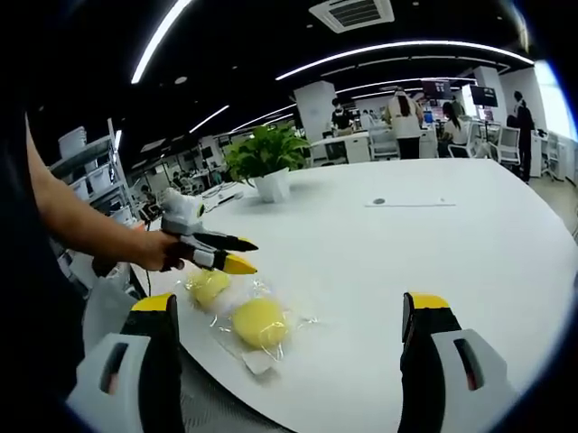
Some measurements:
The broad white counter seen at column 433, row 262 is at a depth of 10.6 in.
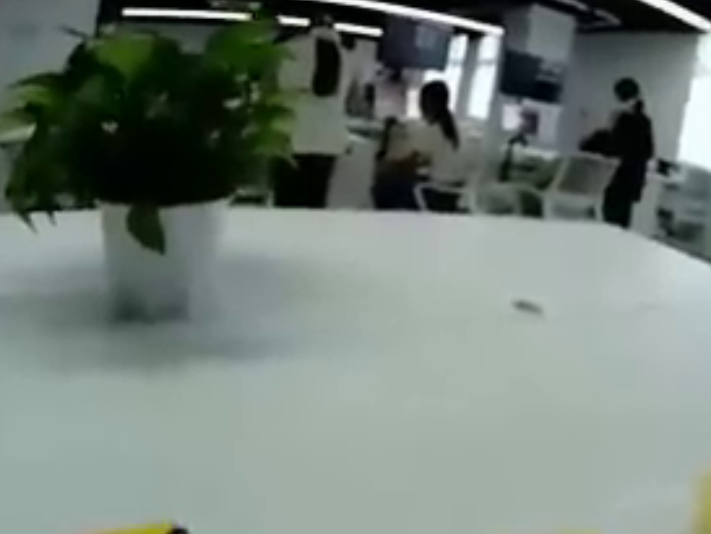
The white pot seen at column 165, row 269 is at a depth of 22.9 in.
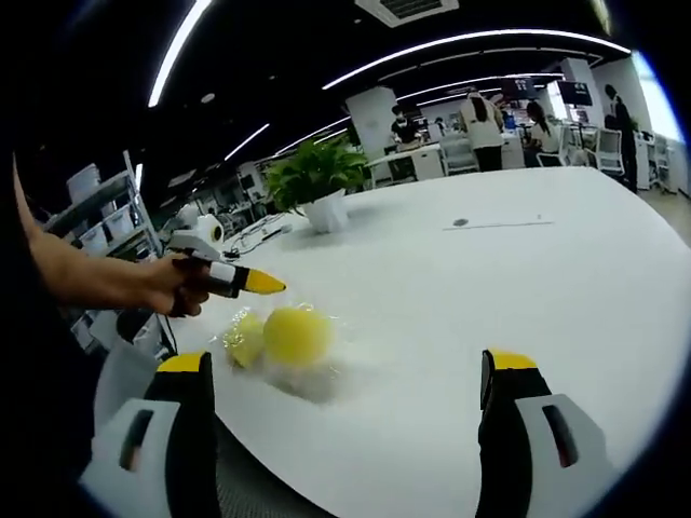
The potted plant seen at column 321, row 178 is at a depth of 26.8 in.
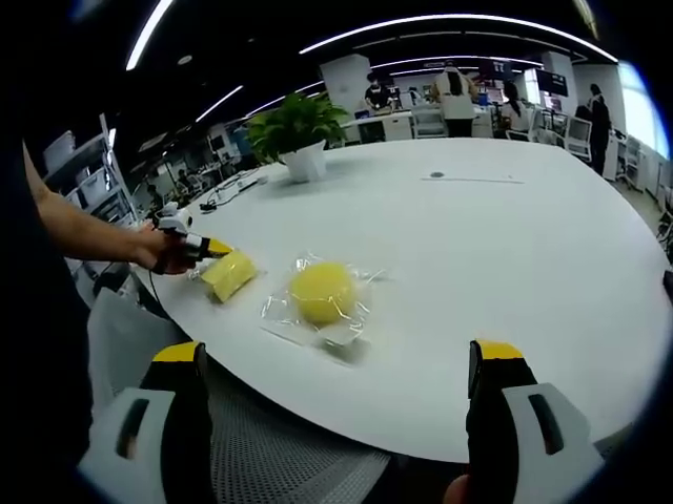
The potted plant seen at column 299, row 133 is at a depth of 25.6 in.
